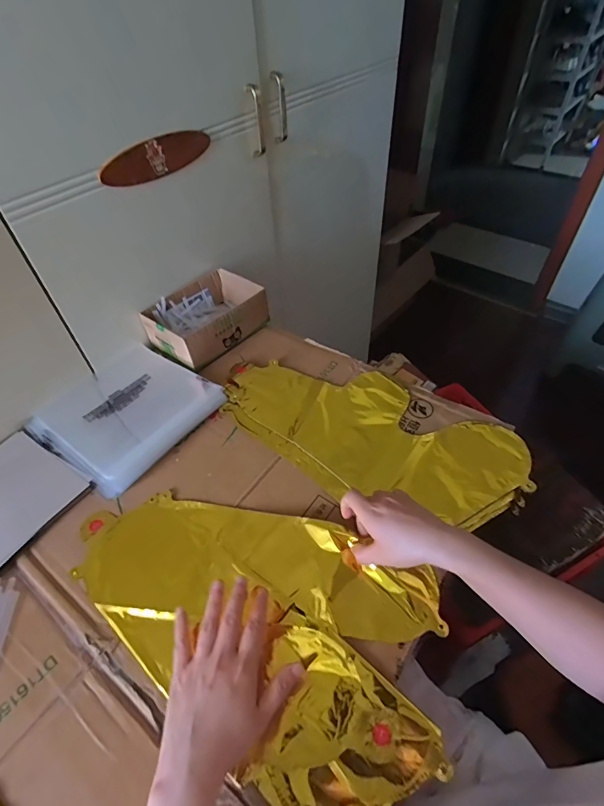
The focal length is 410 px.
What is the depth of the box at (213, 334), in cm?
72.4
